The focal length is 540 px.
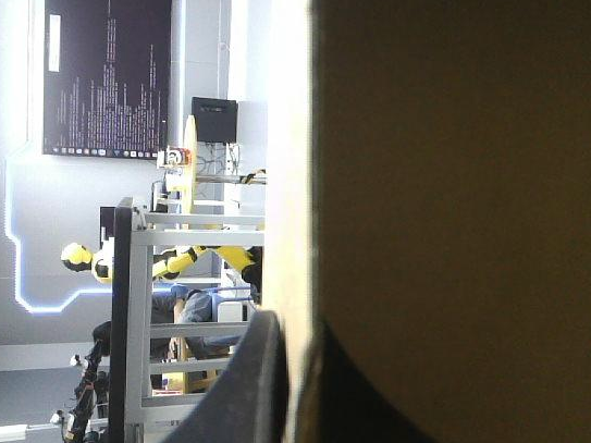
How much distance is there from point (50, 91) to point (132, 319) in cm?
278.5

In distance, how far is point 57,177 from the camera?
3762 mm

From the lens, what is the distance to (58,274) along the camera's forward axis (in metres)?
3.860

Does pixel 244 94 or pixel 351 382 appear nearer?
pixel 351 382

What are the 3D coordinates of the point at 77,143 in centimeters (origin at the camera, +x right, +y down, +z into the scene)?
(-151.4, -54.6, 371.4)

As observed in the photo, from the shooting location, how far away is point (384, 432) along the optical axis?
72 mm

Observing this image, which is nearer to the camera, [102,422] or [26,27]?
[102,422]

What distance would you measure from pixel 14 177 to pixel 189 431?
4.135m

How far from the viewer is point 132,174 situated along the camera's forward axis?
3.854 m

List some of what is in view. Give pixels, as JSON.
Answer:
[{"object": "box", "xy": [482, 191]}]

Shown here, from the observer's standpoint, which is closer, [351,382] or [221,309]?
[351,382]

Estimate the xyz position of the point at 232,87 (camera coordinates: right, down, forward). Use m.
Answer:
(-0.462, -0.982, 3.909)

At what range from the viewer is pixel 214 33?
3.856 m

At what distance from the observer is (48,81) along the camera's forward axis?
362.8 centimetres

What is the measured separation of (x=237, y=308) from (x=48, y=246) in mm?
1654

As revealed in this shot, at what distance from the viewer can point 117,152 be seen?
3776 mm

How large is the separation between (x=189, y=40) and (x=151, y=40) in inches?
10.44

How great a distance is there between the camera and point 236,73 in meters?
3.902
